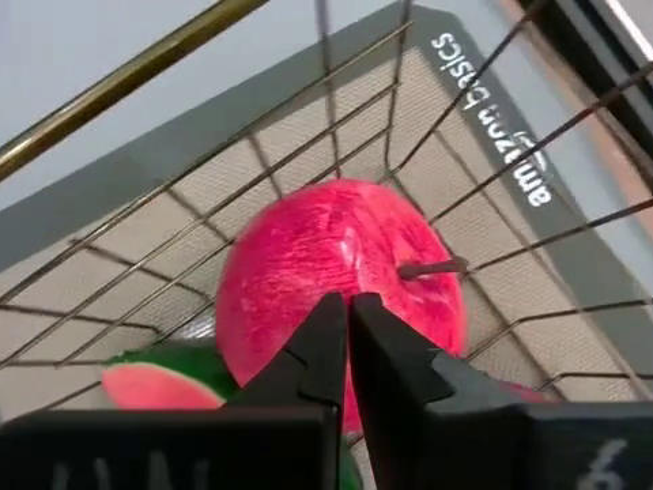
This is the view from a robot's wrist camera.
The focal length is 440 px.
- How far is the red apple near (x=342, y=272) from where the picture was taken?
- That's 0.124m.
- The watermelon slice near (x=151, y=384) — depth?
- Estimated at 0.169m.
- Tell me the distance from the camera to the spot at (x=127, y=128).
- It's roughly 0.206m from the lens.
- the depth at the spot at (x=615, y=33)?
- 0.201m or so.
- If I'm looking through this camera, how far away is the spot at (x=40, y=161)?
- About 0.204m.
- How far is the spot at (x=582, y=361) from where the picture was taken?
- Estimated at 0.195m.
